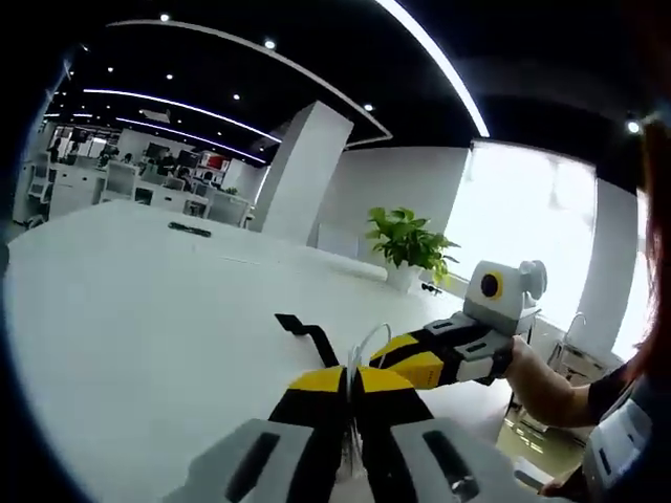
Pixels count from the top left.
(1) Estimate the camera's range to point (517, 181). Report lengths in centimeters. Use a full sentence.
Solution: Seen from the camera, point (517, 181) lies at a depth of 177.8 cm.
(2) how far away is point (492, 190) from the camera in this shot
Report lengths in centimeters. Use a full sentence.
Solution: Seen from the camera, point (492, 190) lies at a depth of 202.7 cm.
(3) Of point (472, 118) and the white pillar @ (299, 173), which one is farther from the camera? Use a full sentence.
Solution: In terms of distance to the camera, between the white pillar @ (299, 173) and point (472, 118) the larger belongs to the white pillar @ (299, 173).
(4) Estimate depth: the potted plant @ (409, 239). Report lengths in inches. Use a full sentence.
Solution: The camera is separated from the potted plant @ (409, 239) by 35.3 in.
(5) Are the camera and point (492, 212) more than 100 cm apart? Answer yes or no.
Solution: yes
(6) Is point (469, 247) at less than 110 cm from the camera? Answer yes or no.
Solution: no
